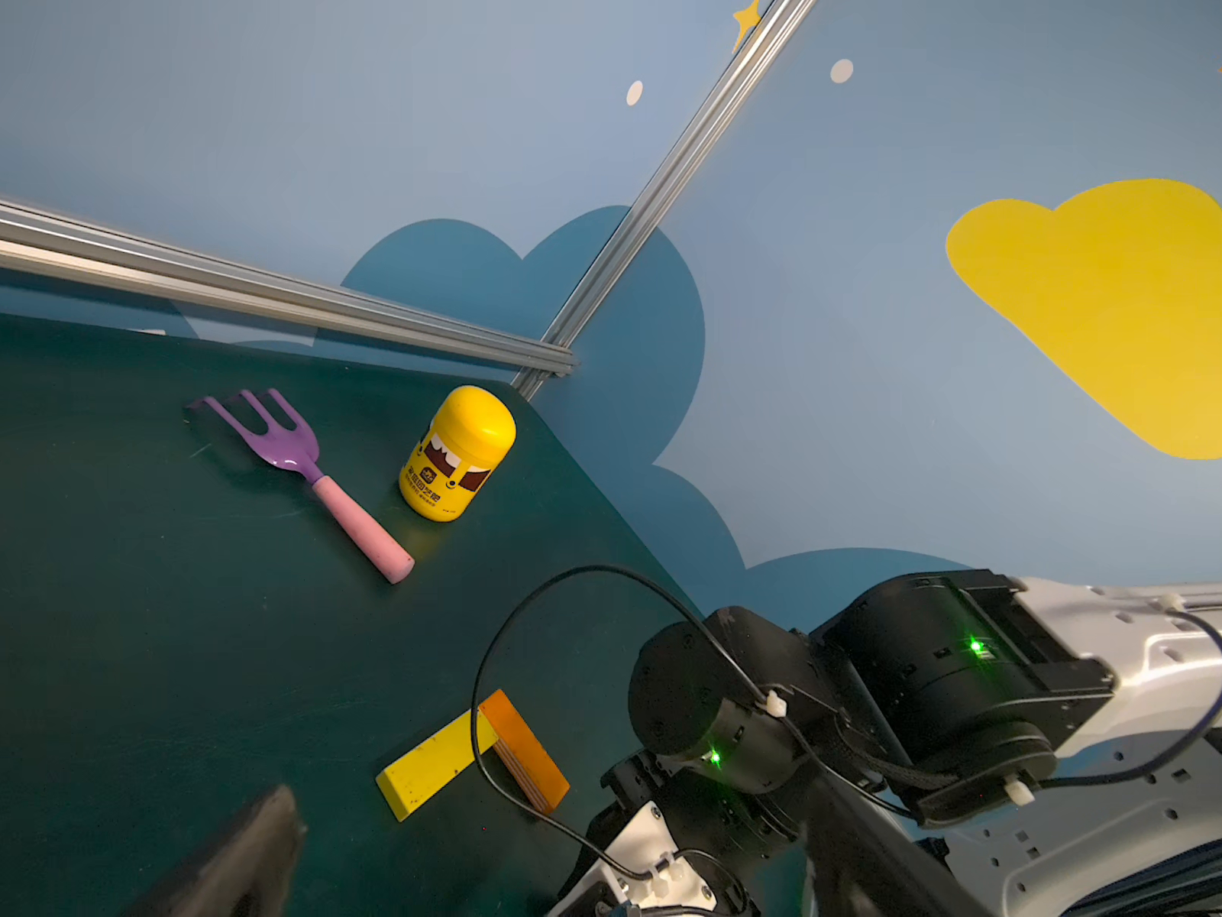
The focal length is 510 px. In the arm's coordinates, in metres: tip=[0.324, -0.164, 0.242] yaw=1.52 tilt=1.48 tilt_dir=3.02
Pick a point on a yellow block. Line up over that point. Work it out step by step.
Yellow block: at (437, 764)
Where the gripper would land: below the image
Error right in the image: about 0.069 m
Error up in the image: about 0.127 m
Image right, in the arm's axes = (cos(yaw), sin(yaw)) = (cos(1.52), sin(1.52)) = (0.051, 0.999)
Image up, in the arm's axes = (-sin(yaw), cos(yaw)) = (-0.999, 0.051)
Move = error right * image right + error up * image up = 0.069 * (0.051, 0.999) + 0.127 * (-0.999, 0.051) = (-0.123, 0.075) m
Target = tip + move = (0.324, -0.164) + (-0.123, 0.075) = (0.201, -0.089) m
Length of the move = sqrt((-0.123)^2 + 0.075^2) = 0.144 m
Lined up before moving (within 0.02 m)? 0.144 >= 0.02, so no
